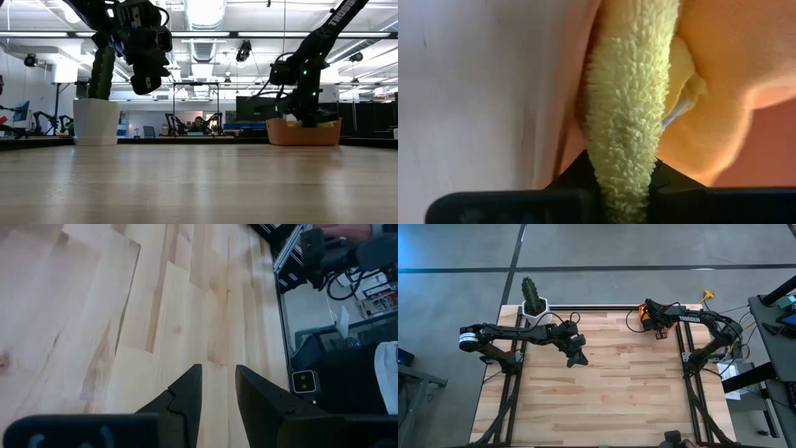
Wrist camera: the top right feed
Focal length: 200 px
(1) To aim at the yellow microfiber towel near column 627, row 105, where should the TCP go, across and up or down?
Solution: 0.0 centimetres right and 3.4 centimetres up.
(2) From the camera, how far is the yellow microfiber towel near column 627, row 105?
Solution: Approximately 6.7 centimetres.
